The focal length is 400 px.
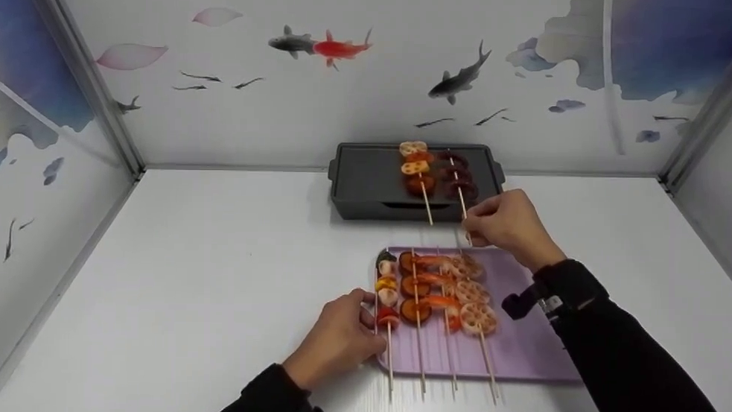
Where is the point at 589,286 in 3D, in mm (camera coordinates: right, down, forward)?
(263, 94, 482)

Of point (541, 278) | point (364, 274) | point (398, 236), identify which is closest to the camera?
point (541, 278)

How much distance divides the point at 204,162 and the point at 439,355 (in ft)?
2.156

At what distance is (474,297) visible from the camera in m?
0.626

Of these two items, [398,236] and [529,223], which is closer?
[529,223]

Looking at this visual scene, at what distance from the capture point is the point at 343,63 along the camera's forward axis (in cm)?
75.1

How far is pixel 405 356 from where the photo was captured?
1.890 feet

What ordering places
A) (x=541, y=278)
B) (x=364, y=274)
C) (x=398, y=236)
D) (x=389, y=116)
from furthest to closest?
(x=389, y=116)
(x=398, y=236)
(x=364, y=274)
(x=541, y=278)

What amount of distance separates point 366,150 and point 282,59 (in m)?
0.243

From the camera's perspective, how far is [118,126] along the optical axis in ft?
2.749

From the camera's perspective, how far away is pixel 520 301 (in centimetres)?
53.4

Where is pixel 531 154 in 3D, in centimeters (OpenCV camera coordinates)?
(35.9, -11.3, 87.5)

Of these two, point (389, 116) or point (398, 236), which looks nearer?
point (398, 236)

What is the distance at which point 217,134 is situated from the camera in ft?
2.806

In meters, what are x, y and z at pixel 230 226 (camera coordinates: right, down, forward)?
(-0.258, 0.039, 0.744)

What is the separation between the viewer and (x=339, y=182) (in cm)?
74.6

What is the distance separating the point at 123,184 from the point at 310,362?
0.711m

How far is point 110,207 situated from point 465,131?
2.581ft

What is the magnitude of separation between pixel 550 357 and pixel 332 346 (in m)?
0.322

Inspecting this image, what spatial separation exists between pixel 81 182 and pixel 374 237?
59.6cm

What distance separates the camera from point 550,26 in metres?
0.692

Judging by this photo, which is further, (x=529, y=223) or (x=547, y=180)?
(x=547, y=180)

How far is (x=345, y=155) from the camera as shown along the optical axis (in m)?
0.803
